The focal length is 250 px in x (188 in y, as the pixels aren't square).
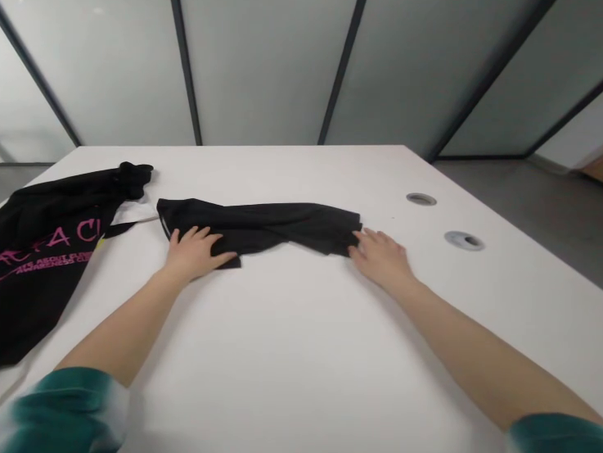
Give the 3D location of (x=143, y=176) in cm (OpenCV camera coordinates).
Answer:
(-42.7, -18.1, 60.9)

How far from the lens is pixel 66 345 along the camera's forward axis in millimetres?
312

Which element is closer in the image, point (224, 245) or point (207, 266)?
point (207, 266)

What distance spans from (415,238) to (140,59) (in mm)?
2022

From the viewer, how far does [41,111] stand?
132.7 cm

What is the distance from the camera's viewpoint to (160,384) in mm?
311

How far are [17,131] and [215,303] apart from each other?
2.459 metres

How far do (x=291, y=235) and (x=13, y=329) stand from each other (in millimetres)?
485

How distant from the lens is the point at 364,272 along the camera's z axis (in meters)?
0.483

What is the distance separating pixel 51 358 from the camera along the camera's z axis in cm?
29.5

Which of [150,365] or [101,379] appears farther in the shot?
[150,365]

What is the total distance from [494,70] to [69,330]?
8.819ft

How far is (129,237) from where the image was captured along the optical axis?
1.581 ft

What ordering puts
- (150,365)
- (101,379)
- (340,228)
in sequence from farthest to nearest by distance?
(340,228)
(150,365)
(101,379)

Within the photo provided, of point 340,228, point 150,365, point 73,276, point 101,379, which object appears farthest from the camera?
point 340,228

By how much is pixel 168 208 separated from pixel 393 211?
1.709 feet

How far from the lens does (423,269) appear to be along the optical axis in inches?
21.07

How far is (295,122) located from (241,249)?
1.853 metres

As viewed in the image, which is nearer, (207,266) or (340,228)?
(207,266)

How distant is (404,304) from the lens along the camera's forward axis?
43.4 cm

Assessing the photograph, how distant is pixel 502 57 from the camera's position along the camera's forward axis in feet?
5.910

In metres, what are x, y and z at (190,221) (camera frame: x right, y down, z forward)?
(-0.233, -0.015, 0.502)

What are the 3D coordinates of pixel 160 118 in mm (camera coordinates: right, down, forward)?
(-1044, -1082, 1668)
